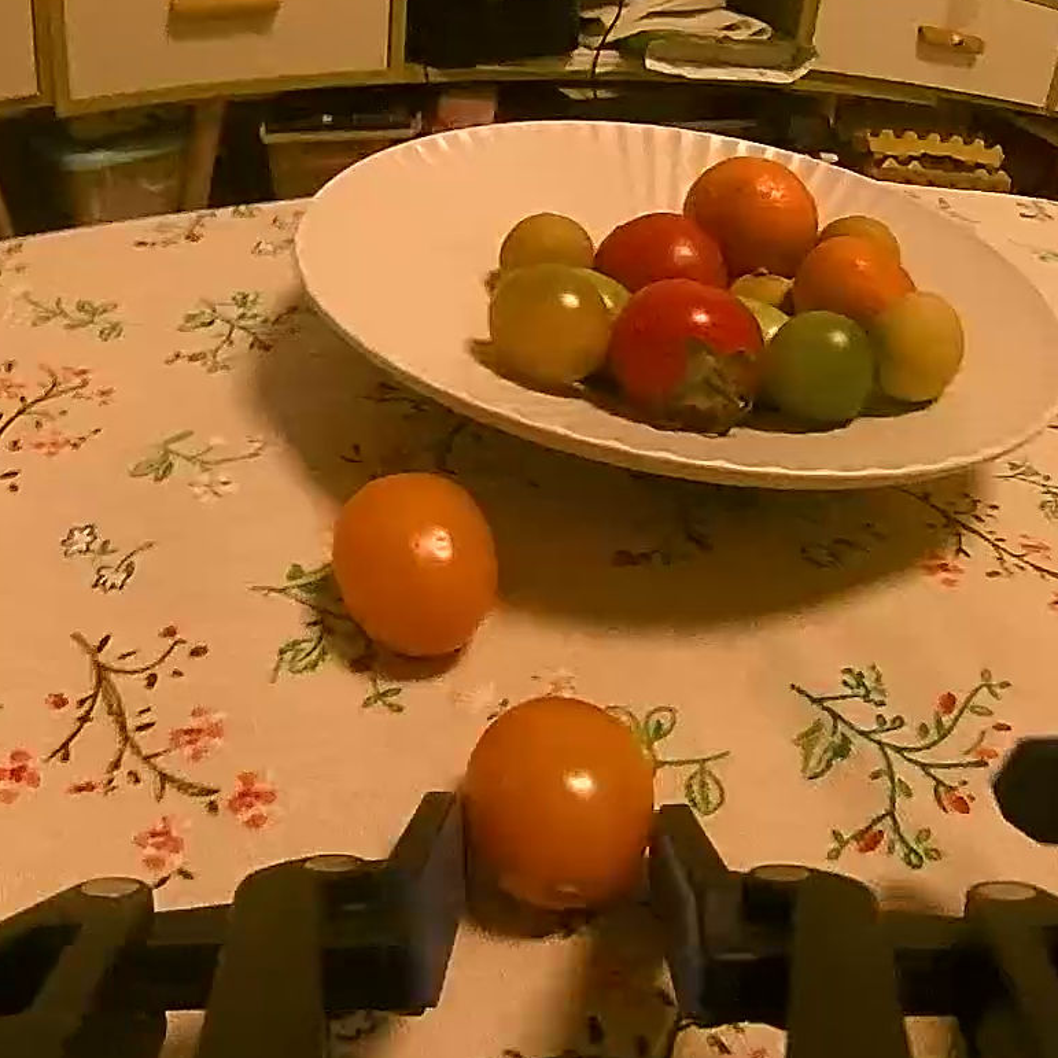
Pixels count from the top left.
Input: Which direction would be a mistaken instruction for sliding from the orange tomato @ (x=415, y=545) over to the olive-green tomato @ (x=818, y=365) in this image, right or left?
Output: left
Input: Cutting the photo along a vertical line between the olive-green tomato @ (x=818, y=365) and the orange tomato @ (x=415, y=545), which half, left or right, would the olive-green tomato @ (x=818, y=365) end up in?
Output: right
